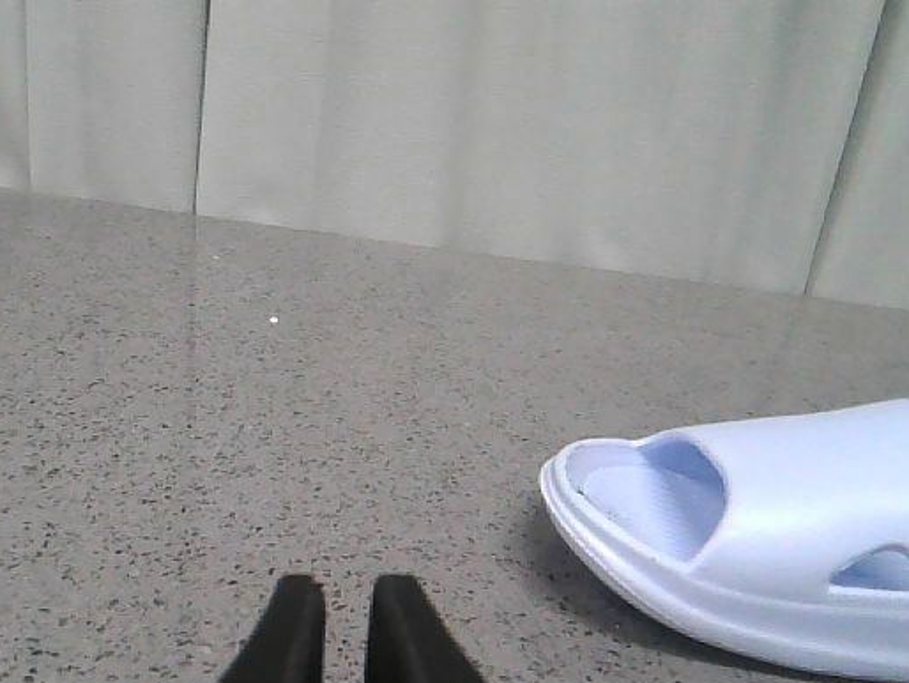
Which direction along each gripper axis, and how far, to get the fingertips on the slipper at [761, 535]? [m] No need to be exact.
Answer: Right 0.11 m, down 0.05 m and forward 0.11 m.
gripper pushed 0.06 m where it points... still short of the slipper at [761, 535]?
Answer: Yep.
